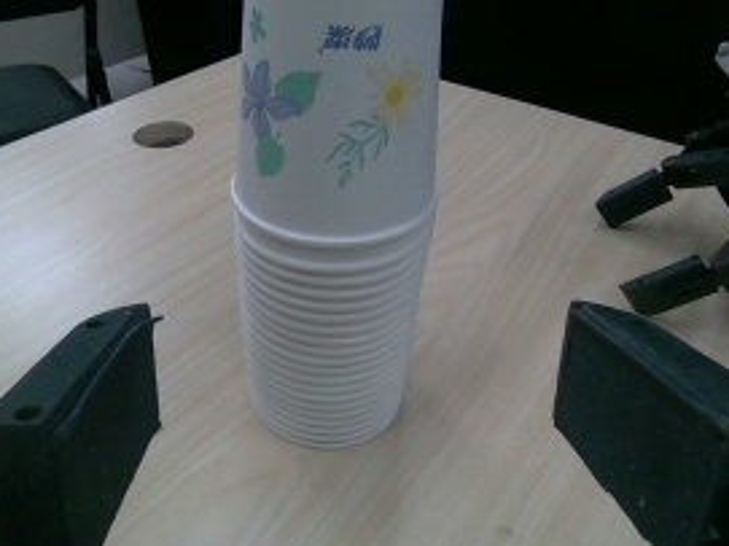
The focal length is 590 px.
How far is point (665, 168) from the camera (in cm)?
35.3
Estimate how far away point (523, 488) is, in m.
0.240
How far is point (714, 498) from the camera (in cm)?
6.6
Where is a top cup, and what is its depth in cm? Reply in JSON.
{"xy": [334, 176], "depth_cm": 17.2}
